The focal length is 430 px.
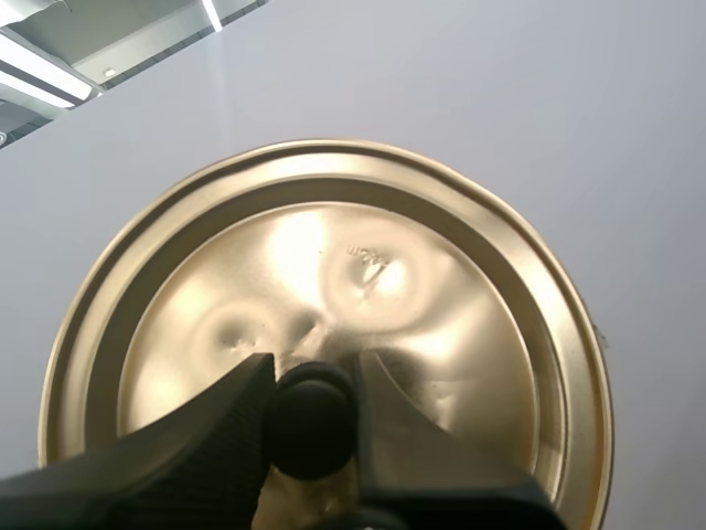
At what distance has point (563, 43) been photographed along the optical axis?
0.362m

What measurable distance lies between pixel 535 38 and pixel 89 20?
52.3 centimetres

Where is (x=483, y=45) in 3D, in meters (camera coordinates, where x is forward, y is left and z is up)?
(0.364, -0.105, 0.187)

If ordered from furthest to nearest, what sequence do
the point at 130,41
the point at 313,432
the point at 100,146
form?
the point at 130,41 > the point at 100,146 > the point at 313,432

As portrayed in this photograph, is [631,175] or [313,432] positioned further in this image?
[631,175]

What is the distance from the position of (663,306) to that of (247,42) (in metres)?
0.440

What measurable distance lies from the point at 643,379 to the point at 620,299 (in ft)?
0.276

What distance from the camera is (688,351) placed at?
1.311 ft

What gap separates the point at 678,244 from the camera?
1.241 feet

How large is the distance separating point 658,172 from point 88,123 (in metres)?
0.489

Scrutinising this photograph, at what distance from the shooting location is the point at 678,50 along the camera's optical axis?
0.360 metres

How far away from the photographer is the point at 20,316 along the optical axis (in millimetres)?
337

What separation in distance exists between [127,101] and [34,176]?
98 millimetres

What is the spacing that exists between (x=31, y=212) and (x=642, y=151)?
0.510 metres

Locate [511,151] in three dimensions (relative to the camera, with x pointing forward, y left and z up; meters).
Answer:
(0.350, -0.123, 0.092)

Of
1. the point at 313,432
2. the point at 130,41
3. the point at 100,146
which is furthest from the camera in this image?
the point at 130,41

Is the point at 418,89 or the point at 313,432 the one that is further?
the point at 418,89

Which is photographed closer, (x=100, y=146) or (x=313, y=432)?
(x=313, y=432)

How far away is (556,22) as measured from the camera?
36.5cm

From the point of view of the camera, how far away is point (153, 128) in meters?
0.359

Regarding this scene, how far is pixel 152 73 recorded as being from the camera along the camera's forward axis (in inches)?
14.61

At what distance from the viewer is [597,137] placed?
1.162ft

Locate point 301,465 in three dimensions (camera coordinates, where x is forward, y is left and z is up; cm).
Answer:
(10.9, 1.5, -5.2)
